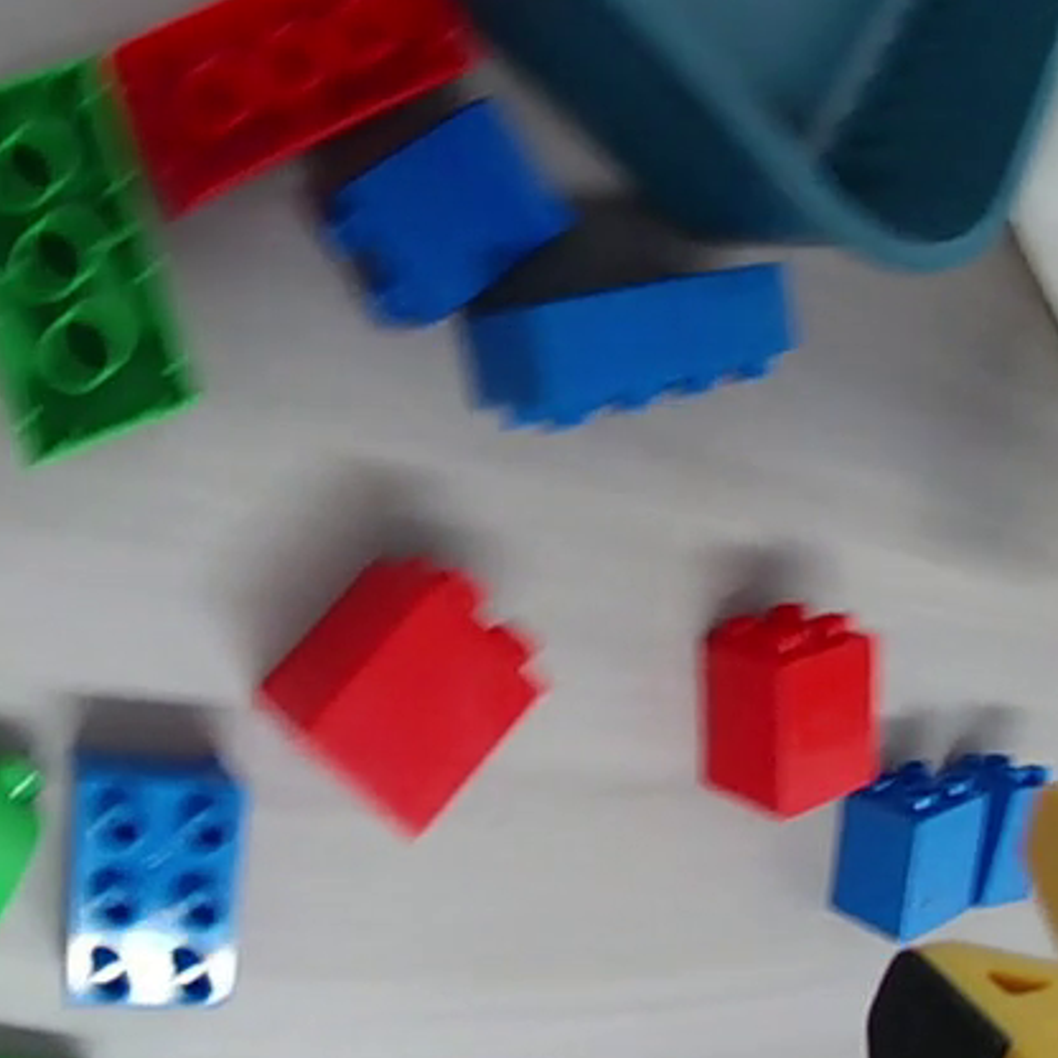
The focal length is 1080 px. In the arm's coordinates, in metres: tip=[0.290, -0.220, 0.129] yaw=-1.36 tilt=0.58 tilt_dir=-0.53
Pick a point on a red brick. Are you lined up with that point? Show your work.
Red brick: pixel (405, 693)
Spot straight below the gripper: (149, 757)
Gap right in the picture ≈ 0.043 m
Gap up in the picture ≈ 0.013 m
Picture right, in the arm's axes = (cos(yaw), sin(yaw)) = (cos(-1.36), sin(-1.36)) = (0.209, -0.978)
Picture up, in the arm's axes = (-sin(yaw), cos(yaw)) = (0.978, 0.209)
Move = gap right · picture right + gap up · picture up = 0.043 · (0.209, -0.978) + 0.013 · (0.978, 0.209) = (0.022, -0.039) m
Target = tip + move = (0.290, -0.220) + (0.022, -0.039) = (0.312, -0.259) m
Distance to move = √(0.022² + (-0.039)²) = 0.045 m
Lined up (within 0.02 m)? 0.045 ≥ 0.02, so no
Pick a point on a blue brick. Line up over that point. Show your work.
Blue brick: pixel (153, 878)
Spot straight below the gripper: (149, 757)
Gap right in the picture ≈ -0.002 m
Gap up in the picture ≈ -0.022 m
Picture right, in the arm's axes = (cos(yaw), sin(yaw)) = (cos(-1.36), sin(-1.36)) = (0.209, -0.978)
Picture up, in the arm's axes = (-sin(yaw), cos(yaw)) = (0.978, 0.209)
Move = gap right · picture right + gap up · picture up = -0.002 · (0.209, -0.978) + (-0.022) · (0.978, 0.209) = (-0.022, -0.003) m
Target = tip + move = (0.290, -0.220) + (-0.022, -0.003) = (0.268, -0.223) m
Distance to move = √((-0.022)² + (-0.003)²) = 0.022 m
Lined up before the move (within 0.02 m)? 0.022 ≥ 0.02, so no
